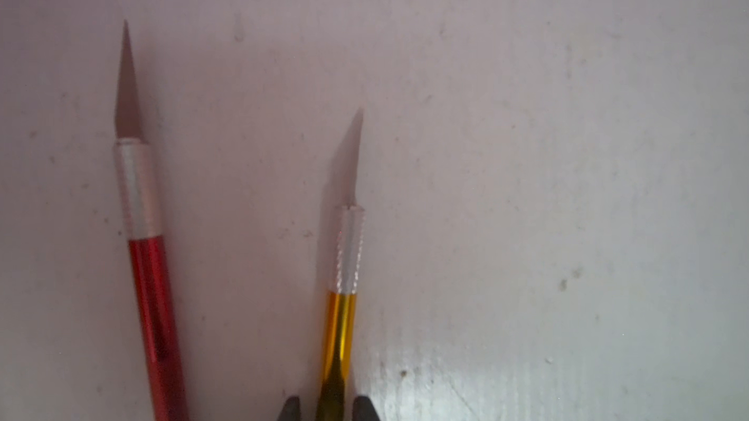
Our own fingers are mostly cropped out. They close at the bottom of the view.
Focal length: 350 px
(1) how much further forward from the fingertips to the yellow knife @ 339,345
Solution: ~0.7 cm.
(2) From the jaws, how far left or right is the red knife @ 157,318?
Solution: Left: 4.0 cm.
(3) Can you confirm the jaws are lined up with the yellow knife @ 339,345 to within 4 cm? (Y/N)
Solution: Y.
